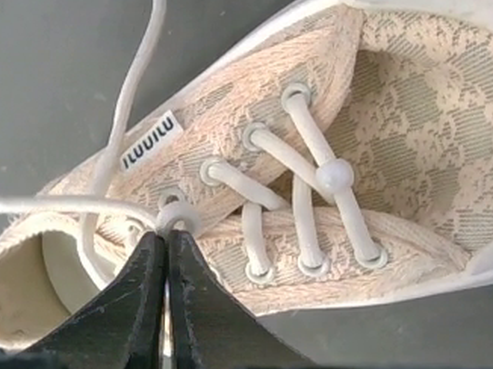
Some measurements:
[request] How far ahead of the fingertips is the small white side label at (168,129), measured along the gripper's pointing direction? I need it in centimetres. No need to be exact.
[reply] 5 cm
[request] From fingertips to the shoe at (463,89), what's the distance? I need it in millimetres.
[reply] 82 mm
